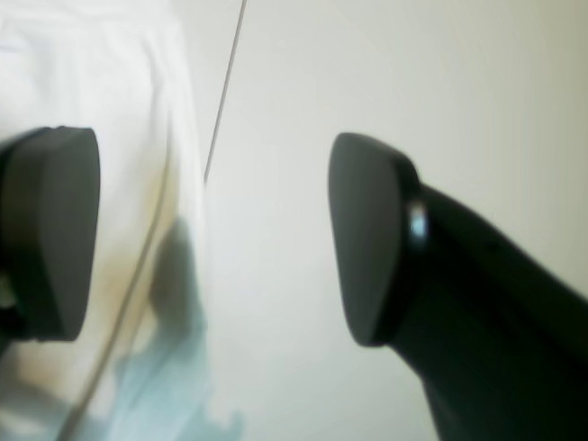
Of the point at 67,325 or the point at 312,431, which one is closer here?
the point at 67,325

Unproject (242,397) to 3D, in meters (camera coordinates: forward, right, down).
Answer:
(0.222, -0.024, 0.079)

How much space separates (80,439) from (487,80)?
276mm

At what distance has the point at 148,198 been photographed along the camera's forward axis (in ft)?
0.644

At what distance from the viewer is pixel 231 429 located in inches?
8.66

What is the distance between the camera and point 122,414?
0.194 metres

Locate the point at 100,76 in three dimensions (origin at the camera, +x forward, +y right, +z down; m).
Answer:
(0.187, -0.078, -0.058)

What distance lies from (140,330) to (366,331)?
12.9 centimetres

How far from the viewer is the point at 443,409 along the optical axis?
0.279 ft

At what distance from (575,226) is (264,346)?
0.218 m

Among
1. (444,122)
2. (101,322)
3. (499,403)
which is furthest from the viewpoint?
(444,122)

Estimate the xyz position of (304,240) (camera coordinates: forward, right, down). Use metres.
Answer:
(0.238, 0.004, 0.009)

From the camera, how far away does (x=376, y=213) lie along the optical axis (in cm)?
9.3

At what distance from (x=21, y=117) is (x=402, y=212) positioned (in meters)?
0.155

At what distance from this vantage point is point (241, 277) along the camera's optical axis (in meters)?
0.222

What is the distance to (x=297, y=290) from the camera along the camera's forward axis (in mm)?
236

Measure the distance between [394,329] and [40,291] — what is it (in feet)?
0.209

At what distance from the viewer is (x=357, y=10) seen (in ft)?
0.832

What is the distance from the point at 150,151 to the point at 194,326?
0.077 meters

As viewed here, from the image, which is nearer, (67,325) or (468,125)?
(67,325)

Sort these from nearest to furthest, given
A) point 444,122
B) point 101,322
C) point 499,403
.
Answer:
point 499,403 < point 101,322 < point 444,122

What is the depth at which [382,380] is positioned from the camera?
10.27 inches
